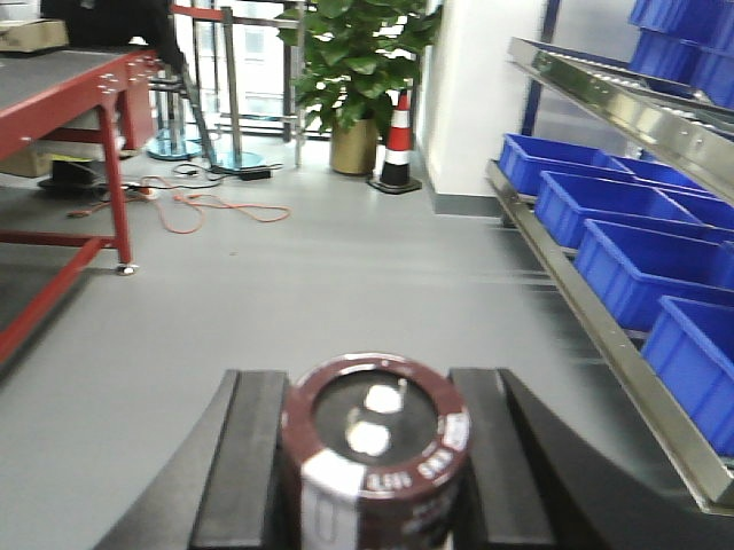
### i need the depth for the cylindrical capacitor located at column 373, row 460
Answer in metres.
0.09

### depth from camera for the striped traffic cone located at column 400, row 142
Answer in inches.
115

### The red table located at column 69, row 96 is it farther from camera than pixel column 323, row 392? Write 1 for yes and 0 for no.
1

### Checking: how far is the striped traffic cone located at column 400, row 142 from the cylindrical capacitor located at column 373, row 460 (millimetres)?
2911

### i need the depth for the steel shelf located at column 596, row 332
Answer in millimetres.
1513

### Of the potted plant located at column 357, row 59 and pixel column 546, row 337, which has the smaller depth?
pixel column 546, row 337

